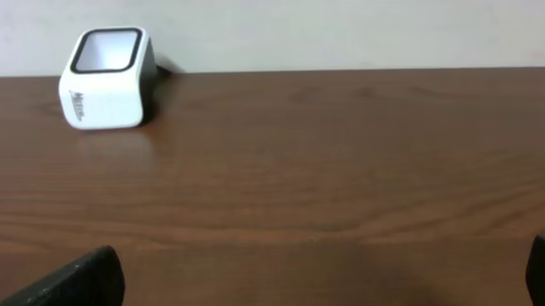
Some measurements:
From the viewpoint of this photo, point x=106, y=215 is 37 cm away.
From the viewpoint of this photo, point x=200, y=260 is 32 cm away.
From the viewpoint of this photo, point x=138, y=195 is 39 cm away.
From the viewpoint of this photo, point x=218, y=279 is 30 cm away.
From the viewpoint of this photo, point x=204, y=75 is 61 cm away.
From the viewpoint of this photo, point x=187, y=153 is 44 cm away.
